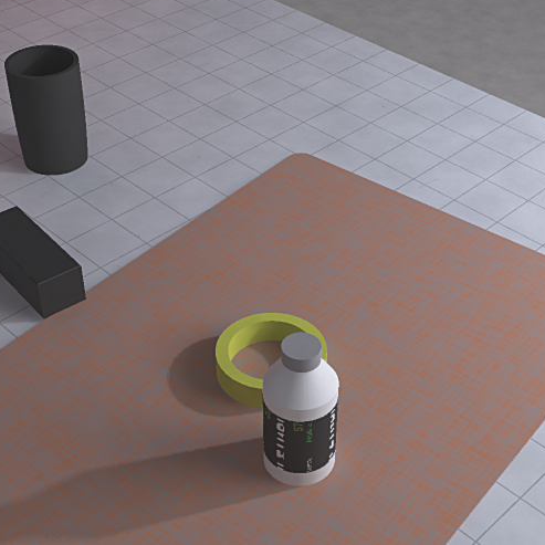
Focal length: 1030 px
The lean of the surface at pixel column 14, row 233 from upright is 90°.
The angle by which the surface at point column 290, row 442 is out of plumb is 0°.
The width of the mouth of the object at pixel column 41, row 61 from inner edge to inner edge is 2.7 inches.
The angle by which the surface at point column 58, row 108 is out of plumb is 1°.
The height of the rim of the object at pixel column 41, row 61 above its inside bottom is 4.6 inches.
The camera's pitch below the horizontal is 39°.
